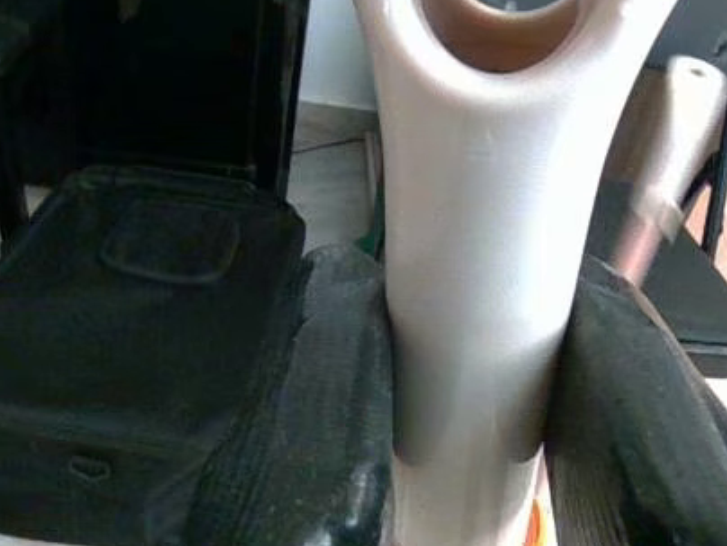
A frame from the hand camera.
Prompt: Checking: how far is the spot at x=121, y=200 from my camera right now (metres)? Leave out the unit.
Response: 1.020

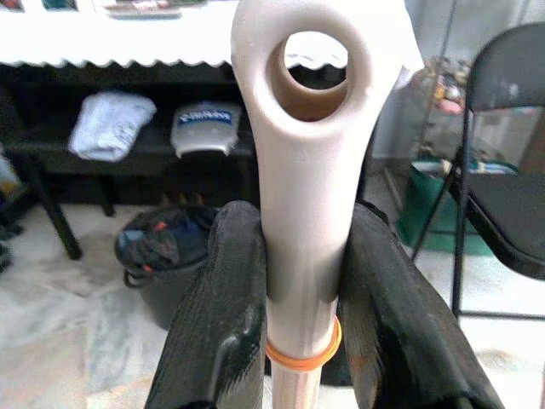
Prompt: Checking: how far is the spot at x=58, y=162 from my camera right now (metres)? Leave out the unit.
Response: 0.910

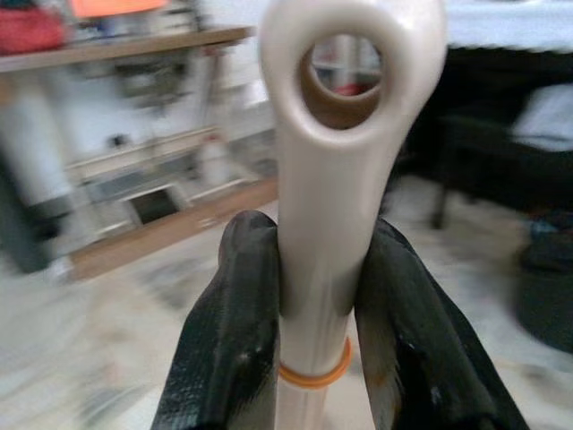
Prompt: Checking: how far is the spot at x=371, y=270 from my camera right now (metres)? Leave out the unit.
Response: 0.078

